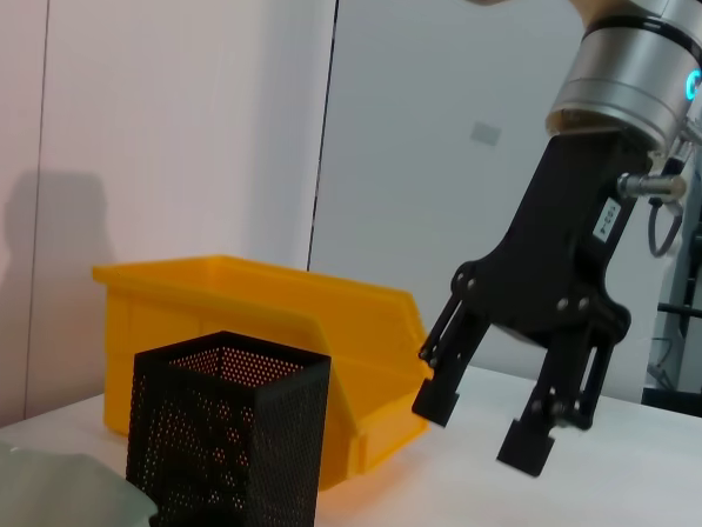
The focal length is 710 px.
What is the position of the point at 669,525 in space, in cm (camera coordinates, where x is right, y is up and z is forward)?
(20.7, -17.0, 47.0)

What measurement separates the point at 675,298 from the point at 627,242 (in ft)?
5.514

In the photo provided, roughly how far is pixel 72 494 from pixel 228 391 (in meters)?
0.092

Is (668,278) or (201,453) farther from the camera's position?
(668,278)

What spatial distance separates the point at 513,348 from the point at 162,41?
0.477 metres

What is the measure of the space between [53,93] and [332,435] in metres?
0.320

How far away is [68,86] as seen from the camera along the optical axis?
530 mm

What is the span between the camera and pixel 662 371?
7.269 ft

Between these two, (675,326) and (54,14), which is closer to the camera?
(54,14)

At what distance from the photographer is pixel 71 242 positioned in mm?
556

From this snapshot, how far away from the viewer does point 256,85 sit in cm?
73.1

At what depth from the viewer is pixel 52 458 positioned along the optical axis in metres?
0.348

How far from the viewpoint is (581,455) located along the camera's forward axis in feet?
1.883

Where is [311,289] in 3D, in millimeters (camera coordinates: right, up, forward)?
(-31, -20, 552)

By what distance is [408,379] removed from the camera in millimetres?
519

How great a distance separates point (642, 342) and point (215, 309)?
0.495 metres

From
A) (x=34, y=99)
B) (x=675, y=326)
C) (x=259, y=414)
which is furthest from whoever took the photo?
(x=675, y=326)

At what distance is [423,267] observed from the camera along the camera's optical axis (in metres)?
0.818

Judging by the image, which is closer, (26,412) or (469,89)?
(26,412)

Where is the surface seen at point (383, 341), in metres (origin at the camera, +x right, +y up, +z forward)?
(0.024, -0.058, 0.528)

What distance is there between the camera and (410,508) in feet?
1.476

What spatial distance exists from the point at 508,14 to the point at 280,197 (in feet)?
1.019

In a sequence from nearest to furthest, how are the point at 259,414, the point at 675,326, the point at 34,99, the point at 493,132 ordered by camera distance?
the point at 259,414 < the point at 34,99 < the point at 493,132 < the point at 675,326
